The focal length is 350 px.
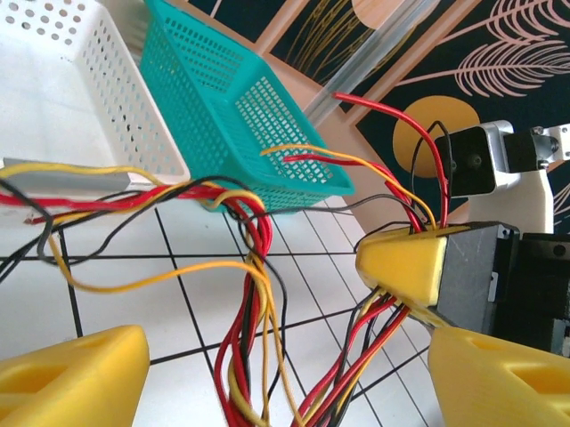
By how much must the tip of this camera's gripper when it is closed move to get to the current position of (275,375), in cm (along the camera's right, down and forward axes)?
(-0.9, 12.6, 25.7)

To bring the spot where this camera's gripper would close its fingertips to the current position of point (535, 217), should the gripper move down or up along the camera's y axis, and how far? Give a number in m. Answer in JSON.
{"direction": "up", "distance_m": 0.033}

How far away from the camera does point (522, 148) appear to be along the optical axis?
19.6 cm

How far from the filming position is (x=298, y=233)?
567mm

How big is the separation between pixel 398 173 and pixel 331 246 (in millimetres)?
292

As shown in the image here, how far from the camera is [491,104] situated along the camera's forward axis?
2.257 feet

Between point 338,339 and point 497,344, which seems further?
point 338,339

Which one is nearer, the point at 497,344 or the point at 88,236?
the point at 497,344

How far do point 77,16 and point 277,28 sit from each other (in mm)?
380

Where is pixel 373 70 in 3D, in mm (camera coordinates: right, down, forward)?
(218, -349, 845)

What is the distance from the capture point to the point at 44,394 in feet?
0.198

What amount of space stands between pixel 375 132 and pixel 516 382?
82.2cm

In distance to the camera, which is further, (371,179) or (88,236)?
(371,179)

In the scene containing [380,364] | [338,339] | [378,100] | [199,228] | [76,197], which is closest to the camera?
[76,197]

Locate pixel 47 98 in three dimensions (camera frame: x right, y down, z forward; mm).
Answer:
(-256, -127, 378)

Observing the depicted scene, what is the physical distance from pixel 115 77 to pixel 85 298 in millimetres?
256

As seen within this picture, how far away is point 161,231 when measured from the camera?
374 mm

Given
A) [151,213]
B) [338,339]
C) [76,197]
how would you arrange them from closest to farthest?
[76,197] → [151,213] → [338,339]

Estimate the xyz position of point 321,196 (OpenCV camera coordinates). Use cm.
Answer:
(5.5, -2.8, 51.8)

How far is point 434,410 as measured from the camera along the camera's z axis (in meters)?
0.509

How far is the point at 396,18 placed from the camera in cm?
78.6

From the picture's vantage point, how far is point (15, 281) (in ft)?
0.822

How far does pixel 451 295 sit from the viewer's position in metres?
0.167

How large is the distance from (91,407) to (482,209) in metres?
0.238

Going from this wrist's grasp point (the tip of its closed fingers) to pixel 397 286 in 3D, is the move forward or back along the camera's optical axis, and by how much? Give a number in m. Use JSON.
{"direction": "forward", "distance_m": 0.076}

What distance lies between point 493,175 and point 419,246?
7.6 cm

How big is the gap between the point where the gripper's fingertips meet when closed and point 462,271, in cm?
11.4
